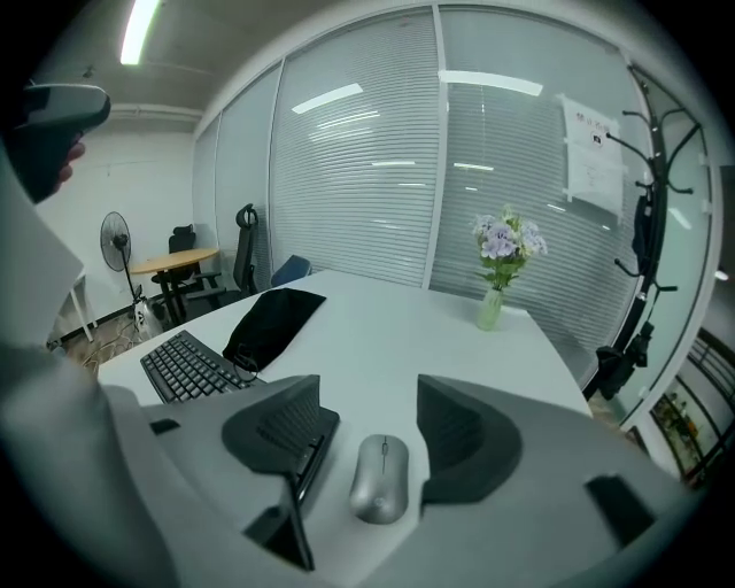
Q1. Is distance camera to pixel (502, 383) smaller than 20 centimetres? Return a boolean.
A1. False

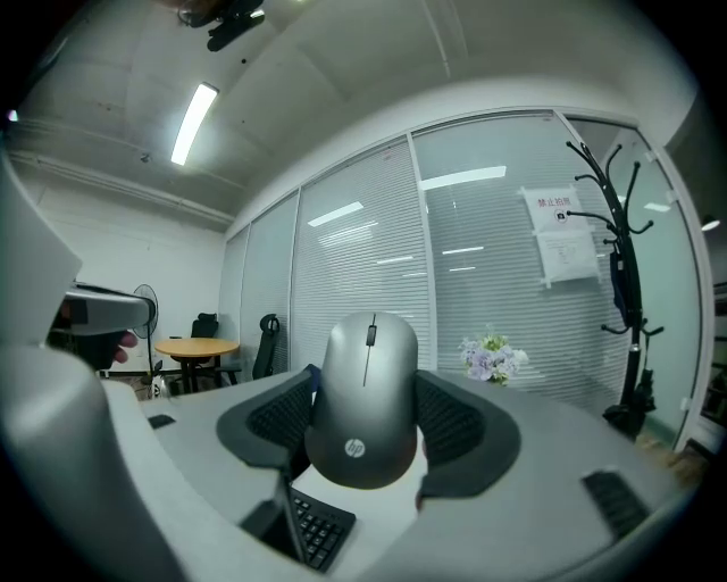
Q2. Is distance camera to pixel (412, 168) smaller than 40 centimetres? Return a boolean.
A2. False

